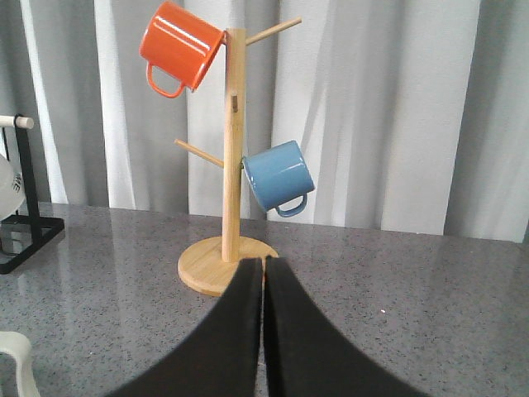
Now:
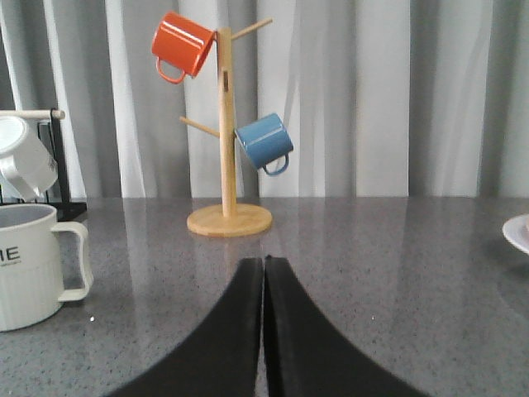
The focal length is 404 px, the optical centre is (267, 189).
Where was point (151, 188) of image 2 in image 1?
[143, 199]
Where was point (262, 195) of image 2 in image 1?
[270, 219]
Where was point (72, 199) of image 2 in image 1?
[51, 206]
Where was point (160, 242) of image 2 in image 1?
[141, 297]
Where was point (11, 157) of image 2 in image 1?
out of view
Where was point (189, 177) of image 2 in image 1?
[187, 188]
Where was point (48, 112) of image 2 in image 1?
[12, 118]
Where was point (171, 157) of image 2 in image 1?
[168, 162]
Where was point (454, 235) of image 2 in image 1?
[506, 315]
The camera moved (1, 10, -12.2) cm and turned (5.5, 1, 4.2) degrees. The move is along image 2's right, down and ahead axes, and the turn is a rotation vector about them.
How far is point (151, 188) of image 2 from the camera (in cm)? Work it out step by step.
Match in image 1: (143, 199)
Lens distortion: small
Corrected for the turn = (143, 199) rotated by (-5.5, -1, -4.2) degrees = (137, 248)
Disparity in y = 248 - 188 = 60 px
Pixels from centre = 248 - 189 = 59 px
Depth = (focal length * move down - pixels from centre * move ahead) / disparity = (404 * 10 - 59 * (-12.2)) / 60 = (4040 - (-719.8)) / 60 = 4759.8 / 60 = 79.3 cm
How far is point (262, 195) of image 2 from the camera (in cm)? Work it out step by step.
Match in image 1: (270, 219)
Lens distortion: small
Corrected for the turn = (270, 219) rotated by (-5.5, -1, -4.2) degrees = (267, 258)
Disparity in y = 258 - 195 = 63 px
Pixels from centre = 258 - 189 = 69 px
Depth = (focal length * move down - pixels from centre * move ahead) / disparity = (404 * 10 - 69 * (-12.2)) / 63 = (4040 - (-841.8)) / 63 = 4881.8 / 63 = 77.5 cm
